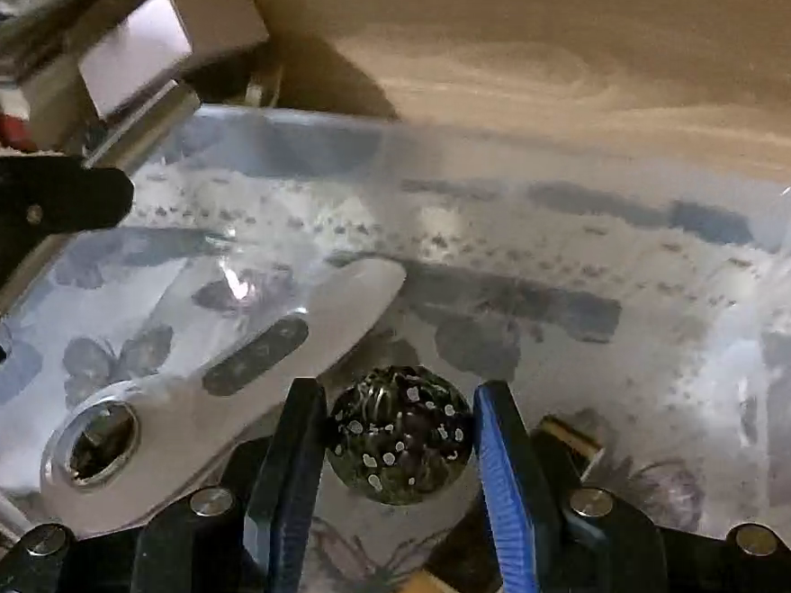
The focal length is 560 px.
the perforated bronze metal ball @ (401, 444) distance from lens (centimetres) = 10.2
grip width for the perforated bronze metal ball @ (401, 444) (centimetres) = 2.7
